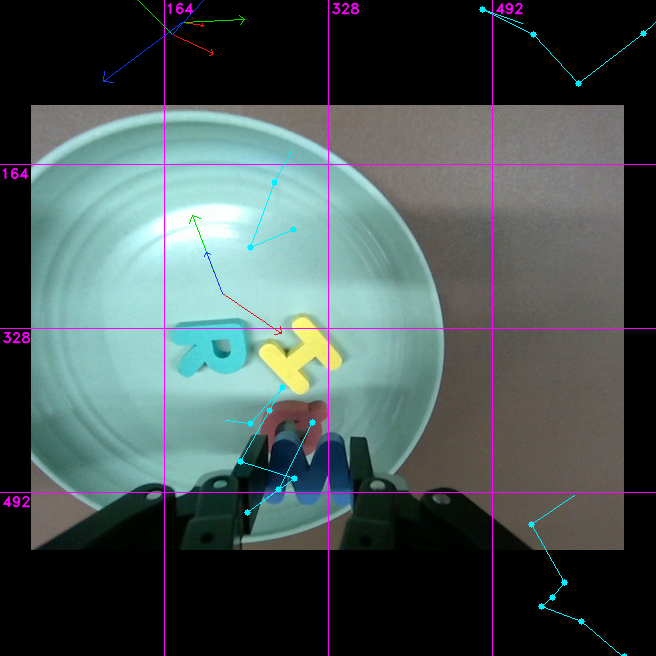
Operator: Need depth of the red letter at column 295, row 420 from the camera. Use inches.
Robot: 7.2 inches, roughly.
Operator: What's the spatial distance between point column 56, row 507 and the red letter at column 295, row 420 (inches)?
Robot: Somewhere around 6.0 inches.
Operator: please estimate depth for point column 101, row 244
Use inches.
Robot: Approximately 6.2 inches.
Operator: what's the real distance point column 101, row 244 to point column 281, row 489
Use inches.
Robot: 5.2 inches or so.
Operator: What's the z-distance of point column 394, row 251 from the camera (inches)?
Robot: 5.9 inches from the camera.
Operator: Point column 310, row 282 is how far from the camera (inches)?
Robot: Somewhere near 6.7 inches.
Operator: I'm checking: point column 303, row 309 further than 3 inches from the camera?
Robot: Yes.
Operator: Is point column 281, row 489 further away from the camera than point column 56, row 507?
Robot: No.
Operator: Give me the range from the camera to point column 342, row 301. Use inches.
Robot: Roughly 6.8 inches.
